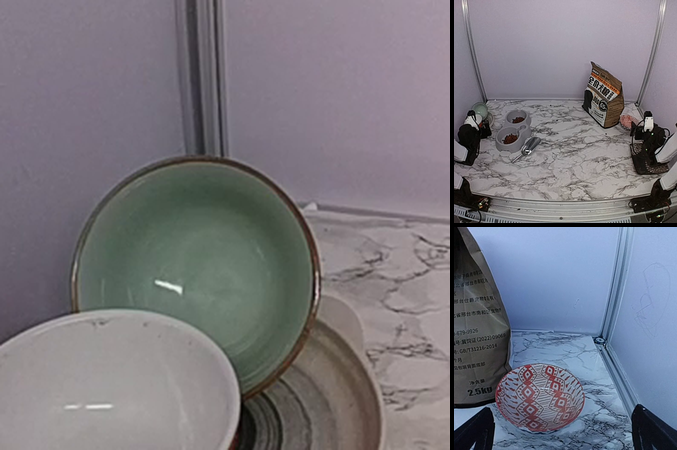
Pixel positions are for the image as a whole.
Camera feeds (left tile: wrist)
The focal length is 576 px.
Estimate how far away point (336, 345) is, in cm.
29.6
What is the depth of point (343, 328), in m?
0.338
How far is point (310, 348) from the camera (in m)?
0.299
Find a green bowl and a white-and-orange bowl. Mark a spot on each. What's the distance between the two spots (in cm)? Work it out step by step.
Green bowl: pixel (196, 261), depth ≈ 28.8 cm
White-and-orange bowl: pixel (89, 426), depth ≈ 23.0 cm
Offset in the image plane ≈ 8.1 cm
Depth offset = 28.8 − 23.0 = 5.8 cm
Straight-line distance = √(offset in the image plane² + depth offset²) = √(8.1² + 5.8²) = 10.0 cm
